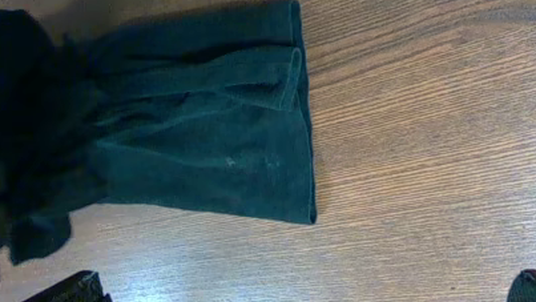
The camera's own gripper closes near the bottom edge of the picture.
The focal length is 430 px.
Prompt: How far left/right must the TCP travel to sit in line with the dark garment at [152, 115]?
Response: Maybe 12.8 cm to the left.

Prompt: How far past the fingertips, in the pointing direction, is the dark garment at [152, 115]?
Response: 25.8 cm along the approach axis.

